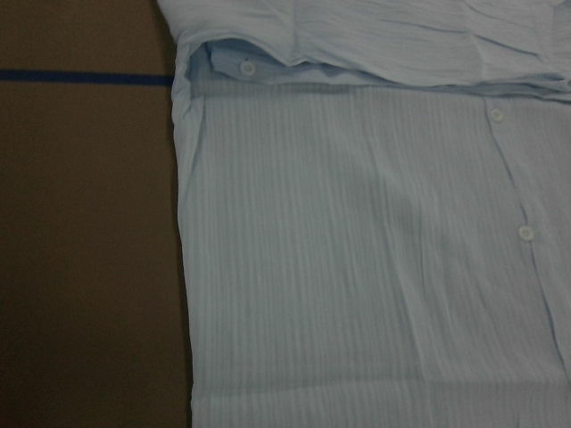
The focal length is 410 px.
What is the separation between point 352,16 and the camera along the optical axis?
14.49 inches

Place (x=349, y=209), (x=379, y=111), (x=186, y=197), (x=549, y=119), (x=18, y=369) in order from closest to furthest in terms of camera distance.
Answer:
(x=18, y=369) → (x=186, y=197) → (x=349, y=209) → (x=379, y=111) → (x=549, y=119)

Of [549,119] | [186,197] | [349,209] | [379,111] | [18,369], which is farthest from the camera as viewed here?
[549,119]

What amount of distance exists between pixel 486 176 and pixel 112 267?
0.943 ft

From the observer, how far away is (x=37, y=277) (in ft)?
0.808

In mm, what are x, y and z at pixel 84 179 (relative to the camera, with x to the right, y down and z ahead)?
(-132, -24, 272)

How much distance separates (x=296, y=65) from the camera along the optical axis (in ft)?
1.082

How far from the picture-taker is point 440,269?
0.983ft

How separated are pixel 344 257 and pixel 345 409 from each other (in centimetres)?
9.7

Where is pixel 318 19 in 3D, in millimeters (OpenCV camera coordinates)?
(29, -172, 361)

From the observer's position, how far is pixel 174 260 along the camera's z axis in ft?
0.872

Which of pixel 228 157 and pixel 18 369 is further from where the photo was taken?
pixel 228 157

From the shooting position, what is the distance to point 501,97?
0.367 meters

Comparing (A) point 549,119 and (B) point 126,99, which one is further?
(A) point 549,119

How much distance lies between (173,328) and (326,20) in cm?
28.4

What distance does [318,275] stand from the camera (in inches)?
11.08

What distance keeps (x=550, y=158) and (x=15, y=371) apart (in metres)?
0.420

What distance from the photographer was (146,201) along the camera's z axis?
0.275m

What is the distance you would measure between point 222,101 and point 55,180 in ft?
0.414

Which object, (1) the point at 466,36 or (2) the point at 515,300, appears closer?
(2) the point at 515,300

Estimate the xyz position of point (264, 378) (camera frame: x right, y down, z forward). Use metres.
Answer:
(-0.013, 0.099, 0.253)

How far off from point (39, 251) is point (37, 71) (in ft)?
0.437

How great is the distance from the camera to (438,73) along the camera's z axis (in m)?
0.360
